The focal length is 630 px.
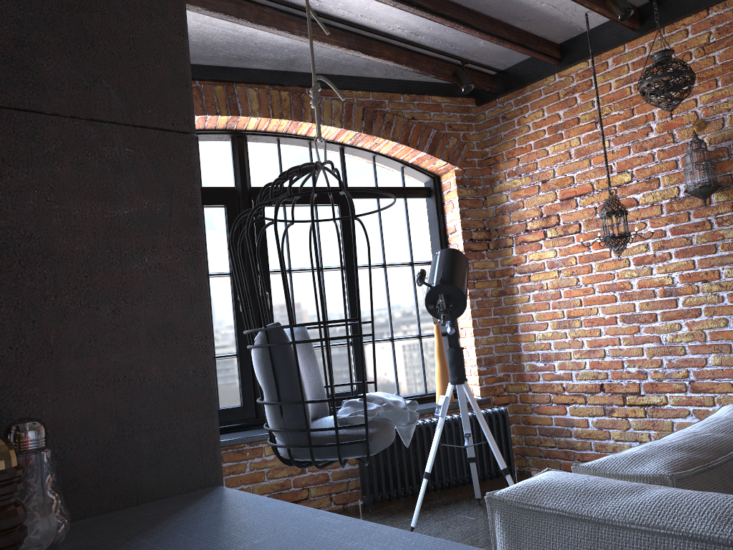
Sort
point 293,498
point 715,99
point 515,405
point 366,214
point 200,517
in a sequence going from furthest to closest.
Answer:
point 515,405 > point 293,498 > point 715,99 > point 366,214 > point 200,517

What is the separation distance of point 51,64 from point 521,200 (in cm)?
381

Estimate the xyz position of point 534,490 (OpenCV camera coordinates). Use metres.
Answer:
(0.36, 0.46, 1.37)

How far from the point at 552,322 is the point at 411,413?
1718mm

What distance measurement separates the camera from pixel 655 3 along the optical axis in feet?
10.7

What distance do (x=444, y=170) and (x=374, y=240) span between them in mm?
37967

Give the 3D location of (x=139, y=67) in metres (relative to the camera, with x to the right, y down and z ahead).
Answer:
(-0.32, -0.29, 0.88)

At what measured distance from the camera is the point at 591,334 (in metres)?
3.94

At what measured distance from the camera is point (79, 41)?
2.74 ft

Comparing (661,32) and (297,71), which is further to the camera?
(297,71)

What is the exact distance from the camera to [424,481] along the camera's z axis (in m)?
3.25

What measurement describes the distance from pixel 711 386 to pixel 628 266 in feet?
2.61

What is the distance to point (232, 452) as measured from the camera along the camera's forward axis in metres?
3.64

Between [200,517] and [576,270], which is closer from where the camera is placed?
[200,517]

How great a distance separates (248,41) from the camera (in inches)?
141

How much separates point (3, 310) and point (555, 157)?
384cm

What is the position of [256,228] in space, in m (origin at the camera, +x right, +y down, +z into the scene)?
(-0.71, -0.33, 4.11)

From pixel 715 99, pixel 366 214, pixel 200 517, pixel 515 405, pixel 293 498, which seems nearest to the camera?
pixel 200 517

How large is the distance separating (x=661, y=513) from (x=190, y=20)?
3.12 meters

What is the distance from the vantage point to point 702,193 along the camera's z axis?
3.32 meters

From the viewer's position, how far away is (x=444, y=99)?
14.7 feet

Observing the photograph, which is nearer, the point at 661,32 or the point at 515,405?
the point at 661,32

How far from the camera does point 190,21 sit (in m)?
3.30
